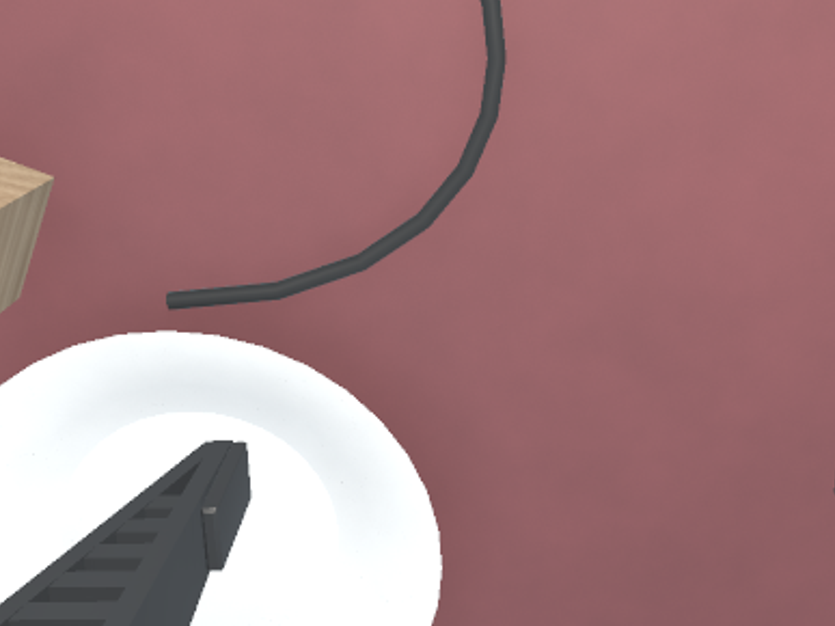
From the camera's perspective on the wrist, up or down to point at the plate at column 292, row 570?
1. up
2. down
2
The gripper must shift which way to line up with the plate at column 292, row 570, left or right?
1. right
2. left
2
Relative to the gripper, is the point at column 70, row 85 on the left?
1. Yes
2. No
1
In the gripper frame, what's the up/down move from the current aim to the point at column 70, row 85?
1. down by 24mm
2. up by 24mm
2
